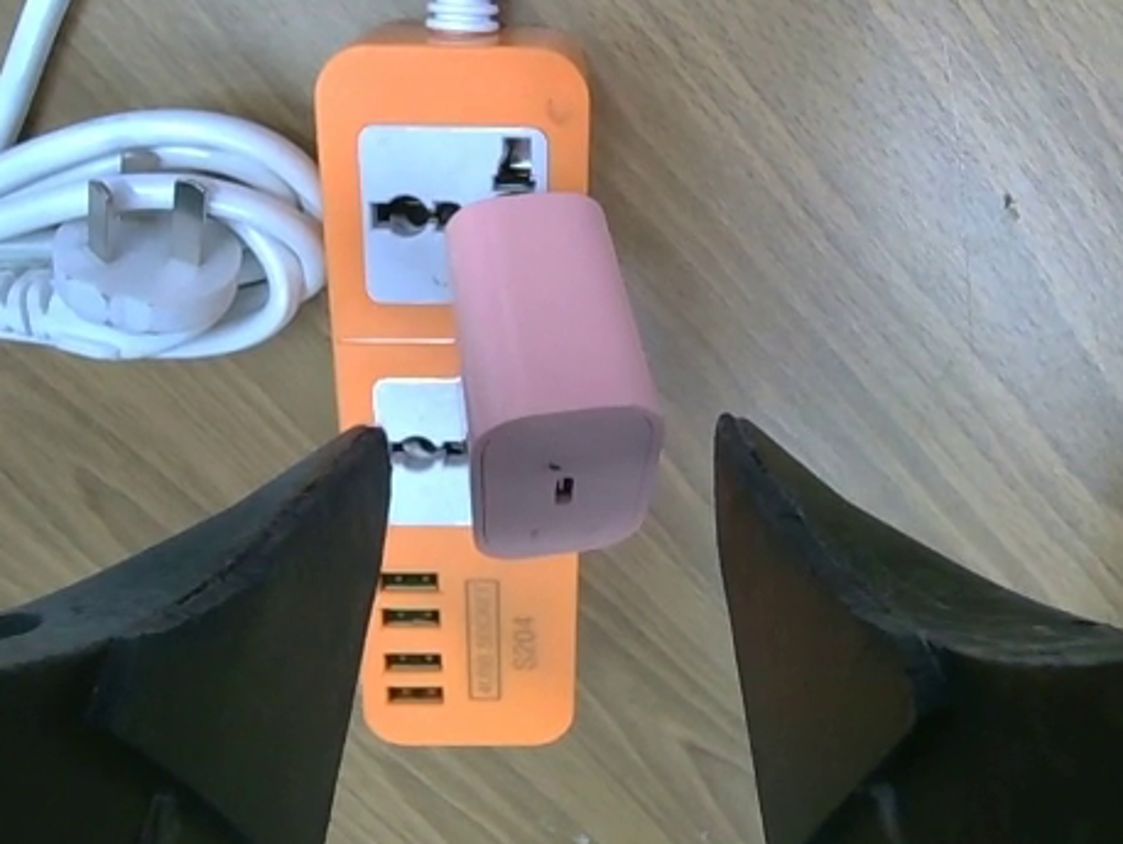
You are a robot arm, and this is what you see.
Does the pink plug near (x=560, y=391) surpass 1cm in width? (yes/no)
yes

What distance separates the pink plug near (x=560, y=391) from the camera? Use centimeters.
13.8cm

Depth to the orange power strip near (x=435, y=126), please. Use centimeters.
16.8cm

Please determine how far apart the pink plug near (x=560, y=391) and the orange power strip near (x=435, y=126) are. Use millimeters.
58mm

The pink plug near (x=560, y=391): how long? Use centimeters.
5.7cm

